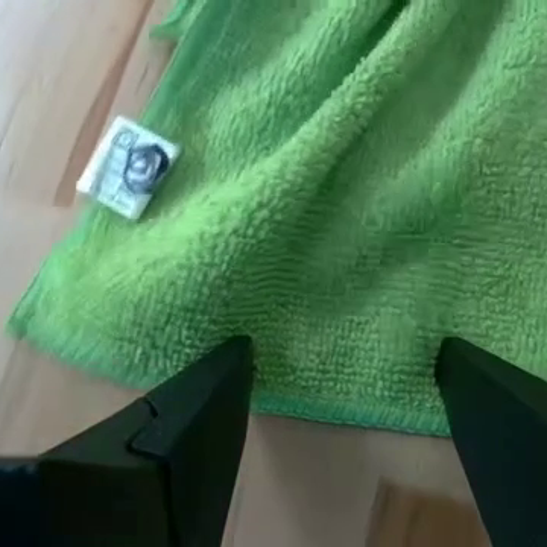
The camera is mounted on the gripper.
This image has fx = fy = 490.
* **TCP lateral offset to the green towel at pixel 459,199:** right: 3 cm
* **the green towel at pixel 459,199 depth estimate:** 12 cm
